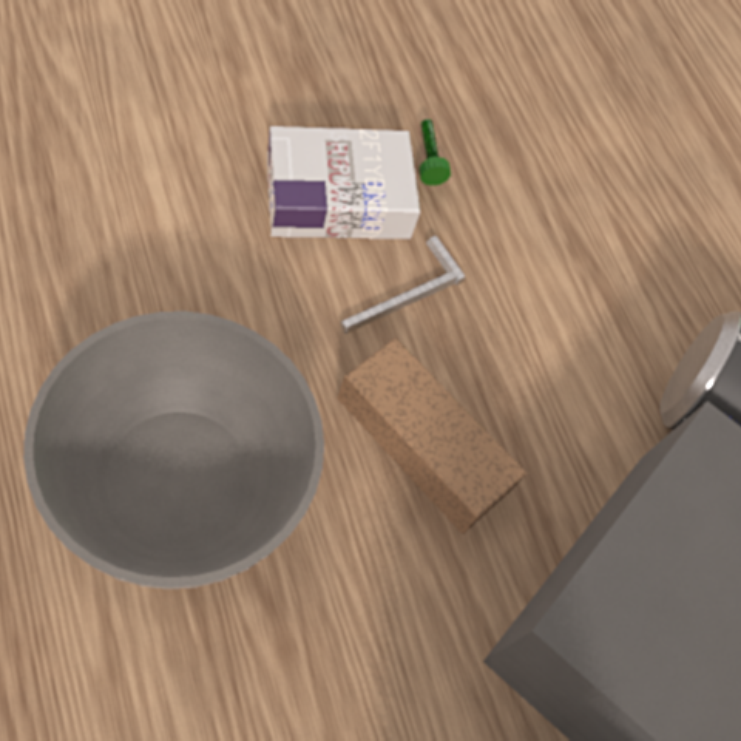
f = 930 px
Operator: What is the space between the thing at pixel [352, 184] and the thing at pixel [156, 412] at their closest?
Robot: 70 millimeters
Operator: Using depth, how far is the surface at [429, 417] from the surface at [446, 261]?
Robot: 86 millimeters
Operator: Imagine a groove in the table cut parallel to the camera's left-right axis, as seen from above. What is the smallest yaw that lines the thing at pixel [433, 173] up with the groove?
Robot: 84°
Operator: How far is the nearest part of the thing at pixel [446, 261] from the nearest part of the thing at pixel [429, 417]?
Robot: 18 millimeters
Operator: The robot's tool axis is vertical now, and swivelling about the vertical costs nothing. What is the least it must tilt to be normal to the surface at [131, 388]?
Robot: 51°
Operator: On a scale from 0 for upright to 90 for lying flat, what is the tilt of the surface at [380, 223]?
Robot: 0°
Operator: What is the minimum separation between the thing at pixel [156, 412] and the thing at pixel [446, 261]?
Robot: 51 millimeters
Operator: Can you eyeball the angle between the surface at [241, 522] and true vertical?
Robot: 50°
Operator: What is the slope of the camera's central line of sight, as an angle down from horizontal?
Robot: 61°
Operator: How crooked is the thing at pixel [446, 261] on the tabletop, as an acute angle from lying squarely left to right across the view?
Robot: 32°
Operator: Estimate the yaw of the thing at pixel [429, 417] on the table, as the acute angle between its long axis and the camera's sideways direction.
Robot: 47°
